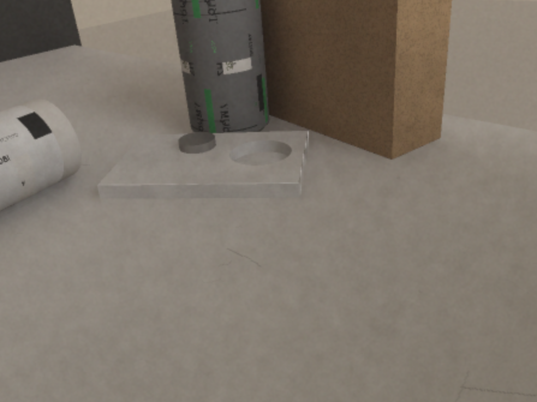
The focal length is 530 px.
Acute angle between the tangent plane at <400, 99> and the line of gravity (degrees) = 0
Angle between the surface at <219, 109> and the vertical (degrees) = 0
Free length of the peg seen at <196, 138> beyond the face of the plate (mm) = 6
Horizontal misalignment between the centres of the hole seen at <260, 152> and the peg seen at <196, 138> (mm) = 50
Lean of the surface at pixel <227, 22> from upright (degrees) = 0
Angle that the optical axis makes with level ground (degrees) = 28
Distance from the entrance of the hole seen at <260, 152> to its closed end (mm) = 9
